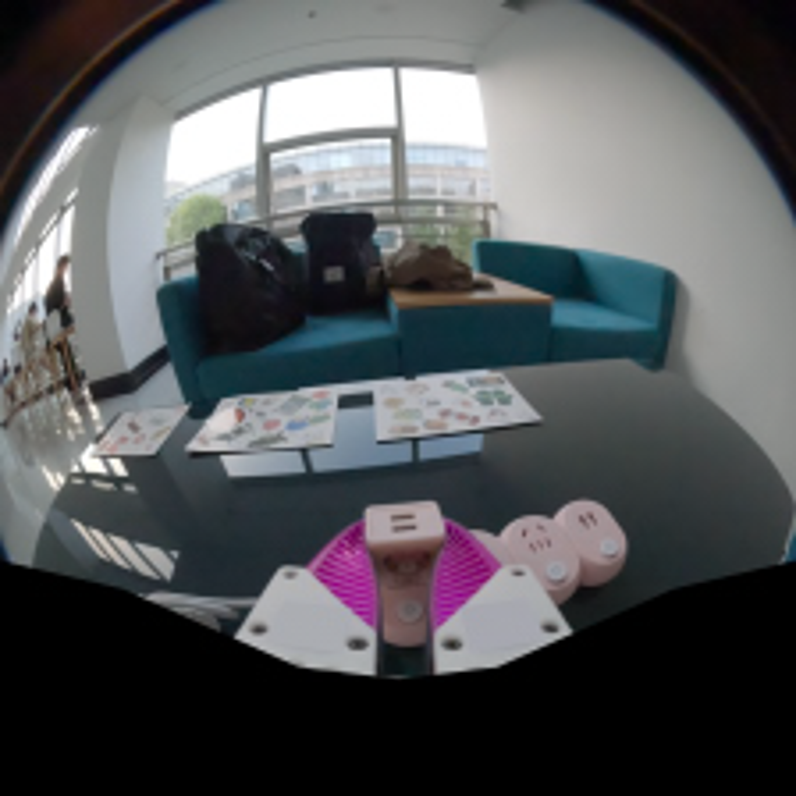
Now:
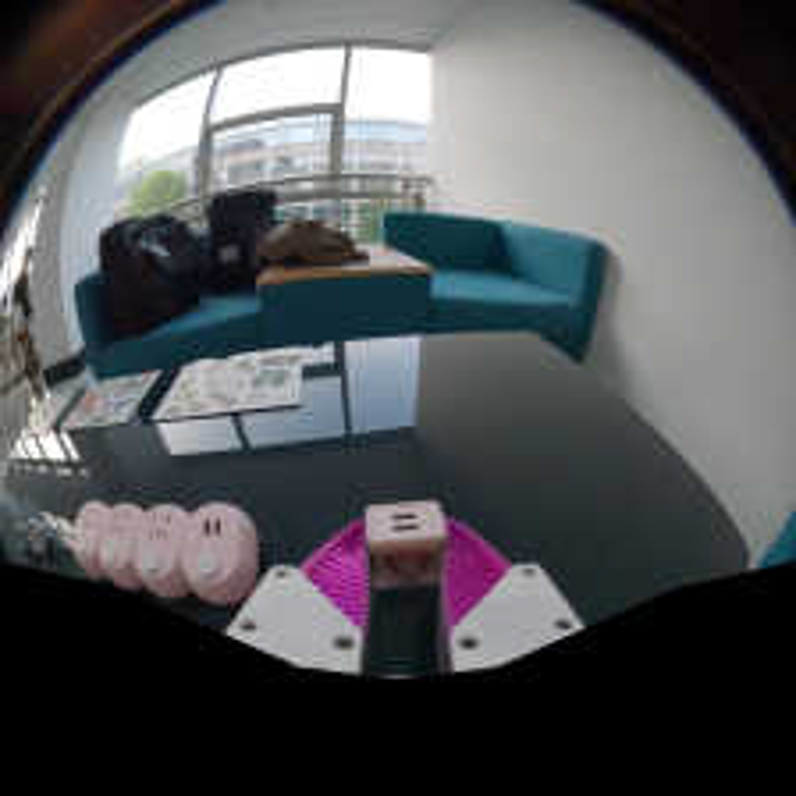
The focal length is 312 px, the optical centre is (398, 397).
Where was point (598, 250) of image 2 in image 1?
[670, 278]
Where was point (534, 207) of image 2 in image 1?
[607, 236]
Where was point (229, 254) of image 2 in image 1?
[335, 274]
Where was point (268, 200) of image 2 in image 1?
[367, 222]
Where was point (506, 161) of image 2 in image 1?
[574, 190]
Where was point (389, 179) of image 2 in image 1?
[454, 205]
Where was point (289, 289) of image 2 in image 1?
[430, 314]
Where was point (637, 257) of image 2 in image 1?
[701, 285]
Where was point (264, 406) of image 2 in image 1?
[510, 424]
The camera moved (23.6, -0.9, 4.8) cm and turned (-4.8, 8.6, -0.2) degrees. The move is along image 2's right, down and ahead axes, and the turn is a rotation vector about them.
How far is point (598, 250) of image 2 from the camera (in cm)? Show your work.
In image 1: (670, 278)
Lens distortion: too large to triangulate
Estimated depth: about 84.3 cm
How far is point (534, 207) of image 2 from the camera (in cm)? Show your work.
In image 1: (607, 236)
Lens distortion: too large to triangulate
Estimated depth: about 117.3 cm
